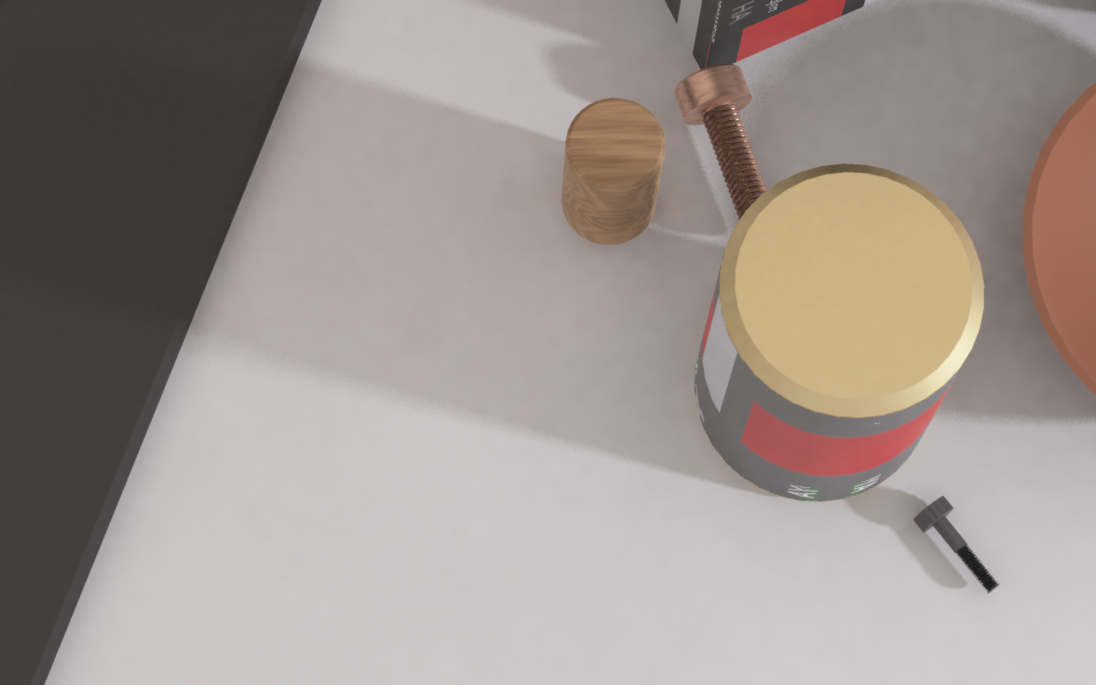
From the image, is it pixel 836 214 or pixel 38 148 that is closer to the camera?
pixel 836 214

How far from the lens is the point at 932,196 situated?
2.719ft

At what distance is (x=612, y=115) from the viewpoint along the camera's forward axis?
0.891 meters

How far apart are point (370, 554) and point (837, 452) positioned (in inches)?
6.01

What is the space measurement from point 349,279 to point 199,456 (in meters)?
0.074

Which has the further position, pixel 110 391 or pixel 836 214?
pixel 110 391

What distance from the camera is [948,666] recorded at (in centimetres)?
90.0

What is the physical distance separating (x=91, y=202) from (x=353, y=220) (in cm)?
8.2

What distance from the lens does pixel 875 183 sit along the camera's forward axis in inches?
32.55

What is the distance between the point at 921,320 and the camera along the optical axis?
32.11 inches

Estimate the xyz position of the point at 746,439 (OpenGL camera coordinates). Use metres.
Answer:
(0.059, -0.029, -0.874)

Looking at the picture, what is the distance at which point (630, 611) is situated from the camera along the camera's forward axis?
90.3 centimetres

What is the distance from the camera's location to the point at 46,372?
0.908 metres

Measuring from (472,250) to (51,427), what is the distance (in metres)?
0.143

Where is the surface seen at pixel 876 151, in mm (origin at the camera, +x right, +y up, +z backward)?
(105, 61, -947)

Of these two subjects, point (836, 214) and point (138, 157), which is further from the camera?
point (138, 157)

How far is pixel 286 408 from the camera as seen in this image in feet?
3.014
